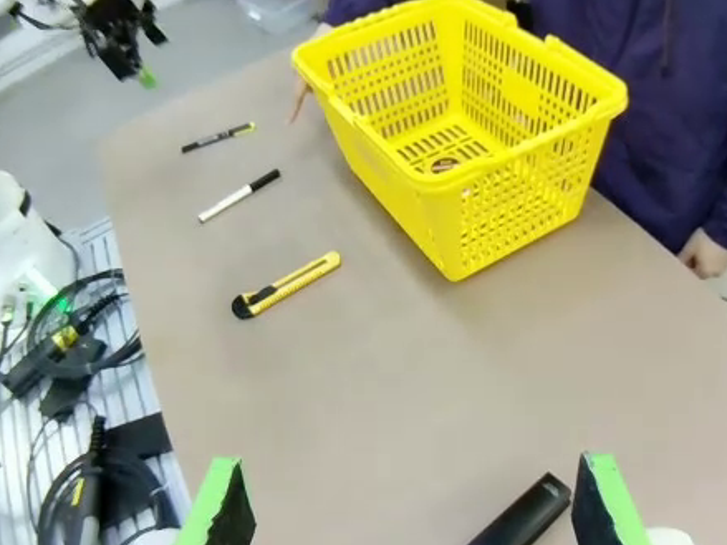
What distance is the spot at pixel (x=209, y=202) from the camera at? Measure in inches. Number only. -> 34.2
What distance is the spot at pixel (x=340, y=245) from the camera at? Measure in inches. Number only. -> 29.7
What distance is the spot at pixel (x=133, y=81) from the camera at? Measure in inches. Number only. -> 125.9
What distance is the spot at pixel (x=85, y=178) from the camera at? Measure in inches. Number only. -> 103.7
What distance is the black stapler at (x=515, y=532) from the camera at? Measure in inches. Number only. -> 17.5
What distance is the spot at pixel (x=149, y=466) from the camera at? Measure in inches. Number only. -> 29.7
